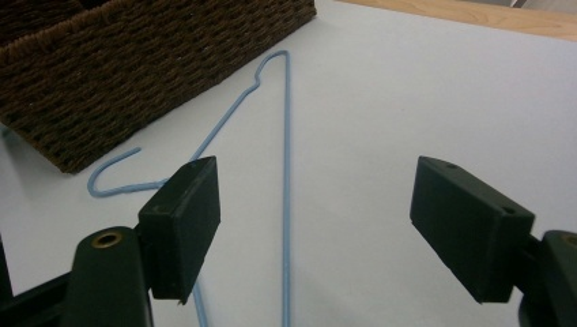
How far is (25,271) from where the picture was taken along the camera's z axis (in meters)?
0.237

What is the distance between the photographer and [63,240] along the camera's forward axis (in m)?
0.250

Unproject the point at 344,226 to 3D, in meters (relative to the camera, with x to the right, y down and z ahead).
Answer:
(0.041, 0.044, 0.208)

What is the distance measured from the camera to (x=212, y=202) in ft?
0.312

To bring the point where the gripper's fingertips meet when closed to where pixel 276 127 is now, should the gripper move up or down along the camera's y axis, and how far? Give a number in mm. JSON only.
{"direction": "up", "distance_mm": 44}

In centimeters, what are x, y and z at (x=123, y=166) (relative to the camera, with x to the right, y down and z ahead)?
(-16.5, 0.3, 29.6)

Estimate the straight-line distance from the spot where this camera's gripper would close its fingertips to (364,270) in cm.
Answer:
10.2

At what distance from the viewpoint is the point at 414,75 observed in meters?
0.301

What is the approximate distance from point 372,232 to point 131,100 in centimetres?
26.9

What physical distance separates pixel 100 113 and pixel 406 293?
1.017 ft

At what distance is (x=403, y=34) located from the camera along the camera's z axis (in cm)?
35.5

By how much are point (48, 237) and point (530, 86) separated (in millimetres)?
444

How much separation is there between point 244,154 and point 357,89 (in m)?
0.135

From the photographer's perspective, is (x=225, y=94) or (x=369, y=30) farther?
(x=369, y=30)

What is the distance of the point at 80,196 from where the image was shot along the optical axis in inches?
11.04

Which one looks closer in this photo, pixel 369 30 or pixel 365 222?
pixel 365 222

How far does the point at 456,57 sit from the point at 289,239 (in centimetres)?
25.8

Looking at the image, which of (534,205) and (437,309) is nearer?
(437,309)

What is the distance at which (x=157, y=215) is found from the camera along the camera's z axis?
2.67 inches

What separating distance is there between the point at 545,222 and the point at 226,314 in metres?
0.206

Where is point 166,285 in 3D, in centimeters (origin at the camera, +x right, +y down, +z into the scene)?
(-3.0, 3.0, 7.2)

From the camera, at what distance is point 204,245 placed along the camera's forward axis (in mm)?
87

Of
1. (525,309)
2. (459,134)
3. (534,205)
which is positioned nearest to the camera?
(525,309)

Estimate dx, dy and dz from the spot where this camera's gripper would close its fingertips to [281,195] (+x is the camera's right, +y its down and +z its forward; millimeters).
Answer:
(-14, 17, 124)

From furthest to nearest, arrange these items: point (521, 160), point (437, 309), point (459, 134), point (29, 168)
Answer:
point (29, 168), point (459, 134), point (521, 160), point (437, 309)

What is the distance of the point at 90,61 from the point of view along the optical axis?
266 mm

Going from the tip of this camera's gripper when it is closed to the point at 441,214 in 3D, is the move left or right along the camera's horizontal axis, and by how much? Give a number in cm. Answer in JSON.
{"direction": "right", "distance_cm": 3.7}
